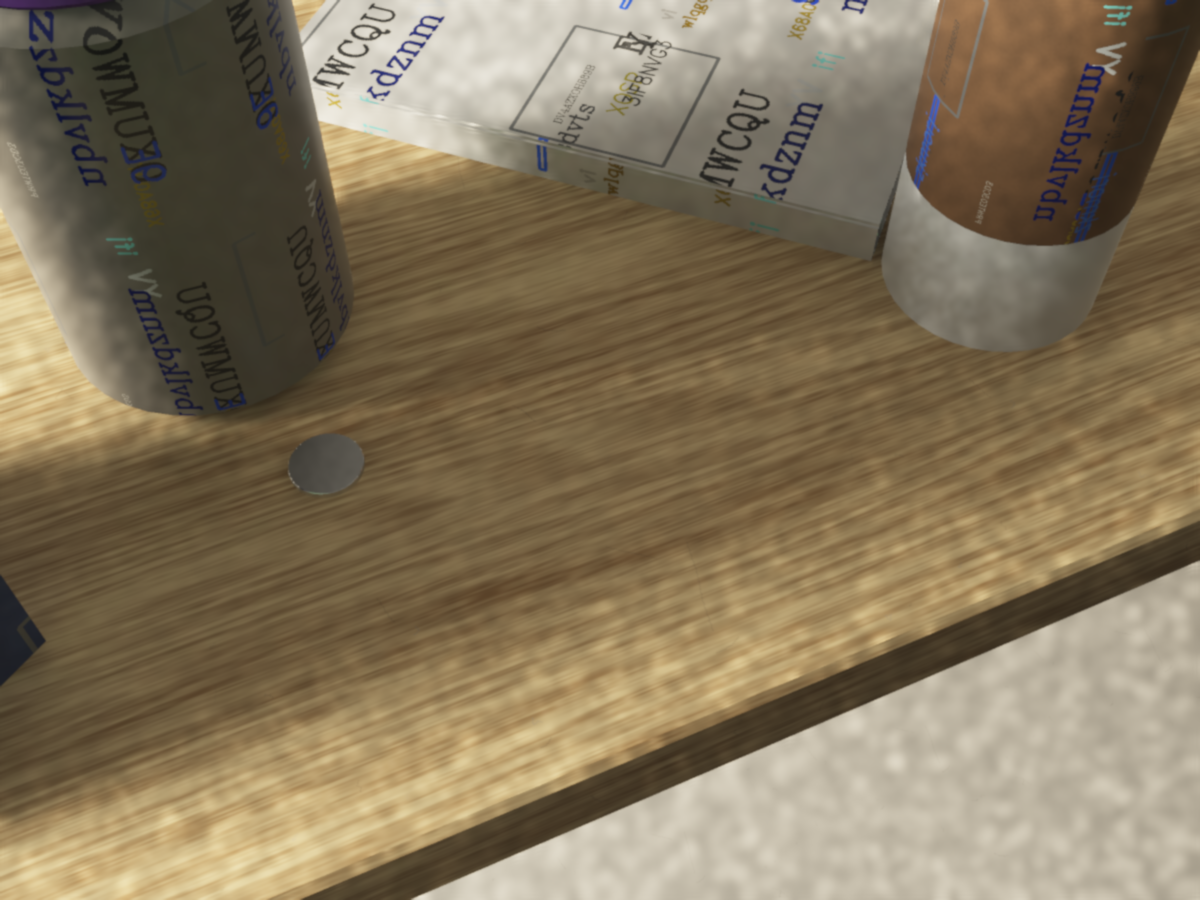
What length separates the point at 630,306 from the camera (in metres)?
0.378

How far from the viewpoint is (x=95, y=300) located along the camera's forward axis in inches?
12.43

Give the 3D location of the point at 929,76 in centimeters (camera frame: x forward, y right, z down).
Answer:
(32.8, 8.0, -9.1)

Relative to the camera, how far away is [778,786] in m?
1.138

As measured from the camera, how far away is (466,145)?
41.1 cm

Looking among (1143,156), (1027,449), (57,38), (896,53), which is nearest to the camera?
(57,38)

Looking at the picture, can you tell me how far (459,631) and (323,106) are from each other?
0.623 ft

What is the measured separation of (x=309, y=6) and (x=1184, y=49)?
289mm

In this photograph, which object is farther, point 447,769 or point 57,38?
point 447,769

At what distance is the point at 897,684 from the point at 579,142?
18.1cm

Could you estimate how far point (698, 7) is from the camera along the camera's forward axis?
1.438ft

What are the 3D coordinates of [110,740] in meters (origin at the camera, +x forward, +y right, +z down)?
(0.300, -0.109, 0.065)

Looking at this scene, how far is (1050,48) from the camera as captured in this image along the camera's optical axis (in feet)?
0.957

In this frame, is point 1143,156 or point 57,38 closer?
point 57,38

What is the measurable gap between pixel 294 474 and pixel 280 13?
11.3 centimetres

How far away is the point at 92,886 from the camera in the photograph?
28.1 centimetres

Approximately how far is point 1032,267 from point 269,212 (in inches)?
7.40

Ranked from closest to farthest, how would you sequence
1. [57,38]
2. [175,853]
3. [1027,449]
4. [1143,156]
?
1. [57,38]
2. [175,853]
3. [1143,156]
4. [1027,449]

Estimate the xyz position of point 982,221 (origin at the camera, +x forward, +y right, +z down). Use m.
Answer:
(0.334, 0.095, -0.057)

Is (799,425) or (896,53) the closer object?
(799,425)

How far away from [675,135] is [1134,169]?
0.439 ft

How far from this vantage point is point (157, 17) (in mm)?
261

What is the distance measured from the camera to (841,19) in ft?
1.424
